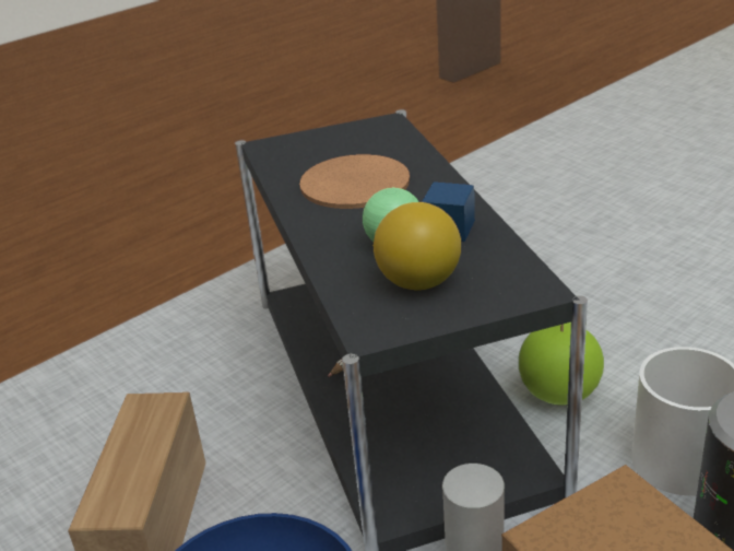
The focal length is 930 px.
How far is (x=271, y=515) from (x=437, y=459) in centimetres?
14.0

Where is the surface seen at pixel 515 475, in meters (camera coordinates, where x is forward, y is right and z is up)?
(0.684, 0.109, -0.147)

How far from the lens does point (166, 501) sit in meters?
0.641

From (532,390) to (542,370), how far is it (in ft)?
0.086

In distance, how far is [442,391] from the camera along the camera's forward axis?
2.530 ft

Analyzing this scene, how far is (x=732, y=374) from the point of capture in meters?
0.668

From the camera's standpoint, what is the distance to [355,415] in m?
0.571

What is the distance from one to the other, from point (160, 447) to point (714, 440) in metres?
0.368

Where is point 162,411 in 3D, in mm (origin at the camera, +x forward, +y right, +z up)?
(687, -150, -100)

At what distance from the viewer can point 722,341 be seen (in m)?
0.822

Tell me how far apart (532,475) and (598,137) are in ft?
2.103

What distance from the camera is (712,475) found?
0.569 metres

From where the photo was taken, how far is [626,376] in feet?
2.600

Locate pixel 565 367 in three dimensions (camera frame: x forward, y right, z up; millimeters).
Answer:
(730, 156, -73)

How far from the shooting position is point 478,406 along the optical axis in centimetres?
75.2

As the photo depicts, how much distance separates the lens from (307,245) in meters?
0.672

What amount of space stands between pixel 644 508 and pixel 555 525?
55 millimetres
